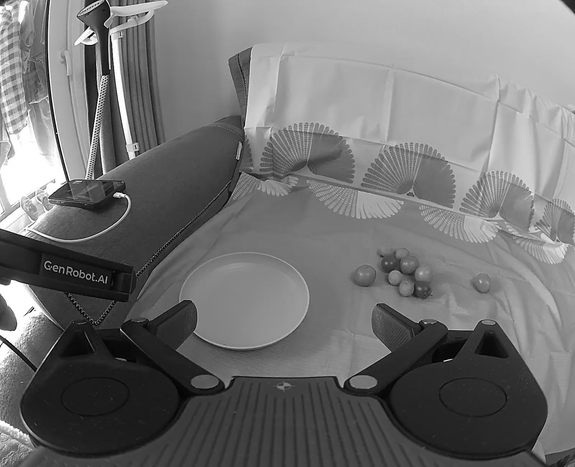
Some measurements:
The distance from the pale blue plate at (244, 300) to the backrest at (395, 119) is 56.2 cm.
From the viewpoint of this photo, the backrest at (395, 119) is 59.6 cm away.
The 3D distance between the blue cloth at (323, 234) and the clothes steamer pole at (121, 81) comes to 76.1 cm.
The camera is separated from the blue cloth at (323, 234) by 55.6 cm.
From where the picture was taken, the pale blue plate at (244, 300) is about 40.3 cm away.
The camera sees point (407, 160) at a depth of 62.9 cm.
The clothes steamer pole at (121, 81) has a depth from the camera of 60.8 cm.
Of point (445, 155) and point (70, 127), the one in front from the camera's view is point (445, 155).
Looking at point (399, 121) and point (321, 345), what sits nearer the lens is point (321, 345).
